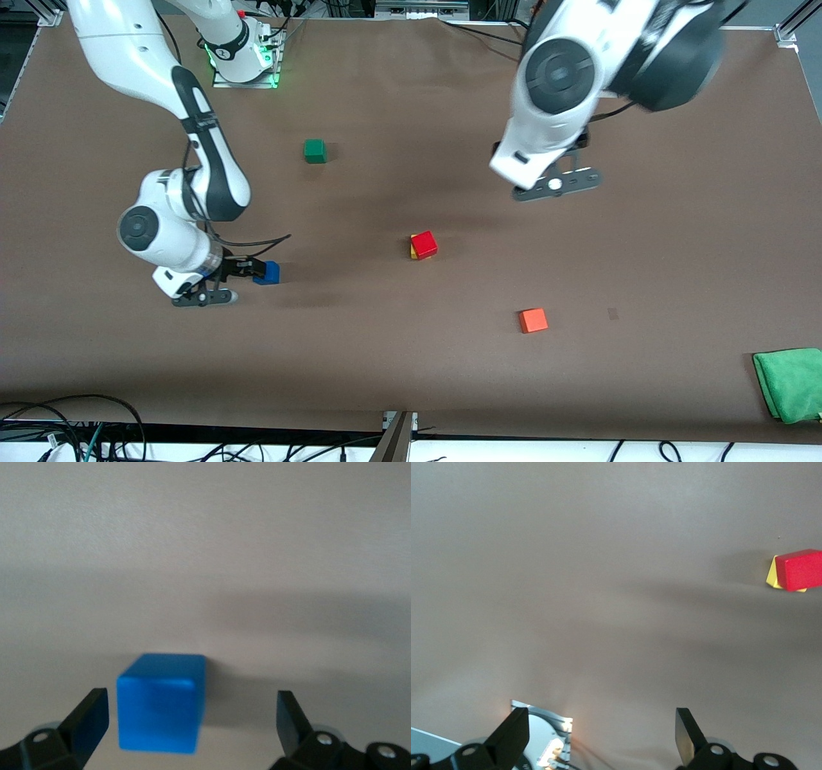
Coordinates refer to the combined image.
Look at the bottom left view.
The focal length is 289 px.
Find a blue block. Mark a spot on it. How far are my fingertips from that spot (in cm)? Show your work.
Where the fingertips would meet: pixel (195, 697), depth ≈ 16.4 cm
Blue block: pixel (160, 710), depth ≈ 17.2 cm
Ahead = object depth − fingertip depth = 17.2 − 16.4 = 0.8 cm
Right of the fingertips ≈ -2.1 cm
Down from the fingertips ≈ 1.1 cm
Straight-line distance = √(ahead² + right² + down²) = √(0.8² + (-2.1)² + 1.1²) = 2.5 cm
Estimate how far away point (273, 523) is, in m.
0.20
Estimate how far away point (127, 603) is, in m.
0.22
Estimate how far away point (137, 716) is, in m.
0.17
